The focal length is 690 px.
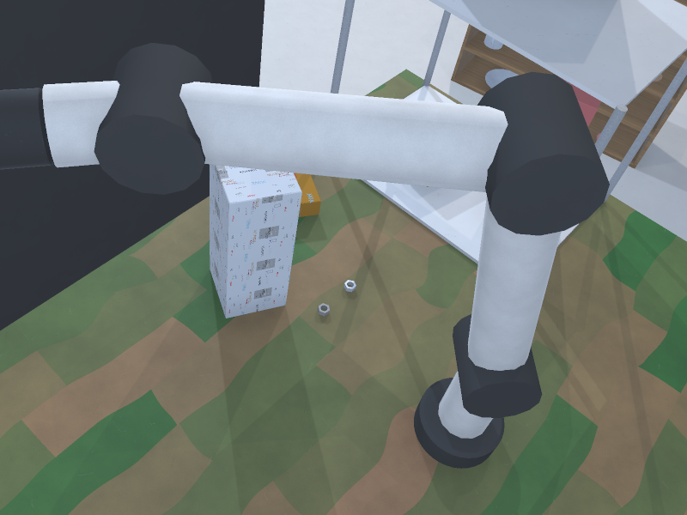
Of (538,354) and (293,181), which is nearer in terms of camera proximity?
(293,181)

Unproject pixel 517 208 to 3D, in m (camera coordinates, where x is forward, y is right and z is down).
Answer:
(0.424, 0.108, -0.031)

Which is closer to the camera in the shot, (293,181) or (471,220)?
(293,181)

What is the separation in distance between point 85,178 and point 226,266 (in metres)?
0.617

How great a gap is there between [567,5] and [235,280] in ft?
1.587

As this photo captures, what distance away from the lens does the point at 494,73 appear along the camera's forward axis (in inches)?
100.72

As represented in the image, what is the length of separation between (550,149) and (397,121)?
95 millimetres

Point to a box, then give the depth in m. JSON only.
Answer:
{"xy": [252, 236], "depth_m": 0.703}

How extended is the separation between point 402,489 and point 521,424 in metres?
0.164

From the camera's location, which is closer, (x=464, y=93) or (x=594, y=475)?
(x=594, y=475)

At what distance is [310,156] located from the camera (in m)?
0.442

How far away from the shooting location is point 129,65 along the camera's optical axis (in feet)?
1.523

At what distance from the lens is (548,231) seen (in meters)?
0.442

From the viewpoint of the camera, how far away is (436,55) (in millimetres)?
1095

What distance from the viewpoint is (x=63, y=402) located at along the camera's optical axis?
710 millimetres

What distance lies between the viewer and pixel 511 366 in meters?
0.602

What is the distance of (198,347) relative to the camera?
774mm

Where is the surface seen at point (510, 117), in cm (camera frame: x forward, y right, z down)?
(42.2, 10.3, -8.6)
